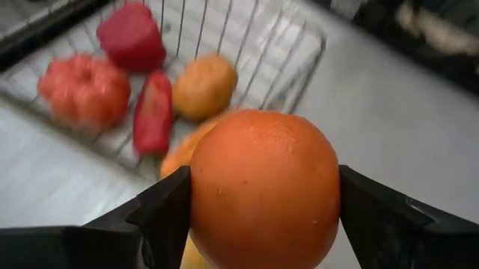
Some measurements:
The red chili at 153,109 is approximately 41 mm in width.
Along the camera's viewing axis, the red chili at 153,109 is 271 mm out.
The distance from the camera to the orange round fruit at 265,168 comes out to 84 mm.
